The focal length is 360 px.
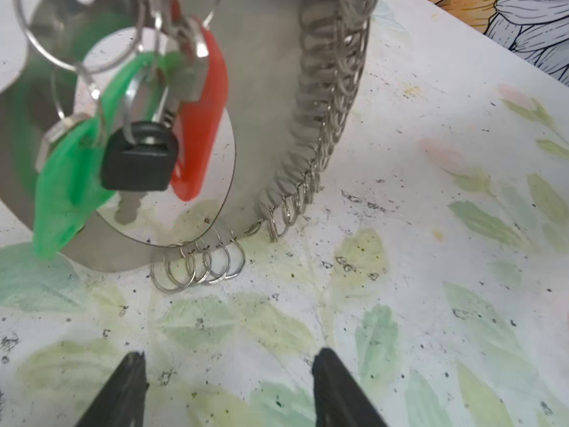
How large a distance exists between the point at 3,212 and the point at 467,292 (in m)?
0.267

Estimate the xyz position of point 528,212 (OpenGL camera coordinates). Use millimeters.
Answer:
(184, 4, -310)

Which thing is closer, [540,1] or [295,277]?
[295,277]

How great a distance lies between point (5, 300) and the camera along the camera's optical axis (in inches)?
5.85

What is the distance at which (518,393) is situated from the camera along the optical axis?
214 millimetres

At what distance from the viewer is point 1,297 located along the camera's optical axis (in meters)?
0.149

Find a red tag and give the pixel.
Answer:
(203, 126)

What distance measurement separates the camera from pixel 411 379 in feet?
0.646

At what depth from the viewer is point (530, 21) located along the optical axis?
0.565 metres

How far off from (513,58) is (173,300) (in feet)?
1.775

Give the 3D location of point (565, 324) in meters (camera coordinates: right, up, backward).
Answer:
(0.164, -0.060, -0.252)

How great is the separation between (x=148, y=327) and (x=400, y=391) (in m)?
0.123

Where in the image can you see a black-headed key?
(139,162)

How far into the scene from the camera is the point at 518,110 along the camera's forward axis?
41.6 cm

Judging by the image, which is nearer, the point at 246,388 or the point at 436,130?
the point at 246,388

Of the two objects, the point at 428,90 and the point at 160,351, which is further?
the point at 428,90

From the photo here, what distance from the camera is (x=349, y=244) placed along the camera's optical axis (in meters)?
0.233

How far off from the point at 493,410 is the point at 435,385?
0.096 feet

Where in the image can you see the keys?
(64,176)

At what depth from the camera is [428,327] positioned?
0.218 metres
